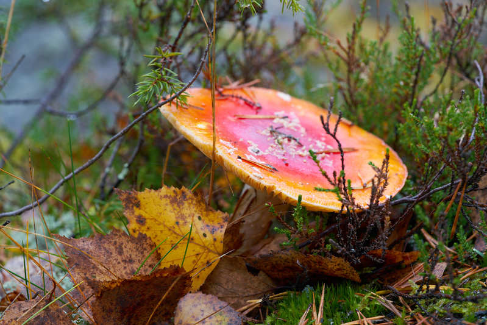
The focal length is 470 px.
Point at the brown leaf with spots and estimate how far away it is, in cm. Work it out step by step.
Pixel: (302, 266)
Opposite edges: (245, 260), (358, 273)
Apparent size = sqrt((358 - 245)**2 + (273 - 260)**2) = 114 px
True size ~ 4.7 cm
Depth = focal length * true size / apparent size = 470 * 4.7 / 114 = 19.4 cm
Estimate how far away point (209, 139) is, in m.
0.19
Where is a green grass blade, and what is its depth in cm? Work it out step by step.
Pixel: (74, 177)
Opposite edges: (67, 121), (80, 234)
Apparent size = sqrt((80 - 67)**2 + (234 - 121)**2) = 114 px
True size ~ 4.9 cm
Depth = focal length * true size / apparent size = 470 * 4.9 / 114 = 20.2 cm
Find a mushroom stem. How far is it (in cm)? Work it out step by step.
Pixel: (255, 216)
Opposite edges: (241, 253), (263, 191)
Apparent size = sqrt((263 - 241)**2 + (253 - 191)**2) = 66 px
True size ~ 3.3 cm
Depth = focal length * true size / apparent size = 470 * 3.3 / 66 = 23.5 cm
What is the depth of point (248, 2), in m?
0.17
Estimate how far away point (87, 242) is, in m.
0.19
